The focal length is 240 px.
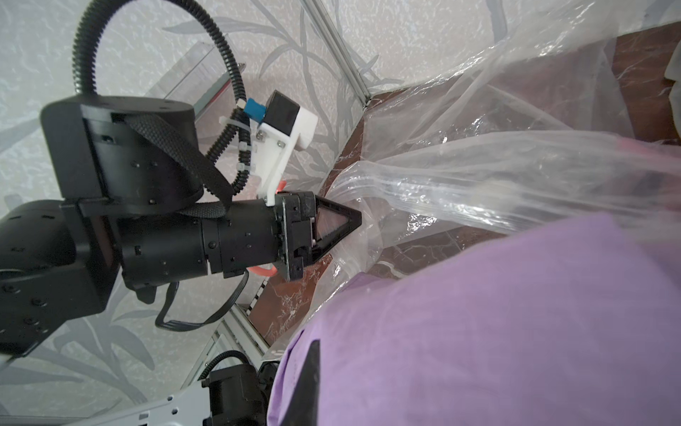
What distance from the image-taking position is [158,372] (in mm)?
552

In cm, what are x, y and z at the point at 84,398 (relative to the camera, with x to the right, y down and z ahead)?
(-49.8, 34.5, 47.8)

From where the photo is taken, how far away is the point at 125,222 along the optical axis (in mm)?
158

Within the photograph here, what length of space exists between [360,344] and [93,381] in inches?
25.60

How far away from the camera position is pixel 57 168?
0.126 meters

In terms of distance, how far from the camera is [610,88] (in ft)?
1.161

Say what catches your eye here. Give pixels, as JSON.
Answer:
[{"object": "lilac cloth", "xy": [497, 313]}]

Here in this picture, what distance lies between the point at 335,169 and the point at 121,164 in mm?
567

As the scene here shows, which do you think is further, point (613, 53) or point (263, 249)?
point (613, 53)

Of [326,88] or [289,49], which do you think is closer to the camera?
[289,49]

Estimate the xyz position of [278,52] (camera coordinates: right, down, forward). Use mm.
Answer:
(-139, -389, 619)

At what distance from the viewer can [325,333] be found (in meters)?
0.140

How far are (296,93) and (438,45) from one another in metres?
0.377

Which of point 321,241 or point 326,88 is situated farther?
point 326,88

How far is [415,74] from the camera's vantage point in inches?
26.40

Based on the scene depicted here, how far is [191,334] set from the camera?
58.6cm

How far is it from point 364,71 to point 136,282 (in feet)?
2.559

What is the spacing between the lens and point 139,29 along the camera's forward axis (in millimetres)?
442
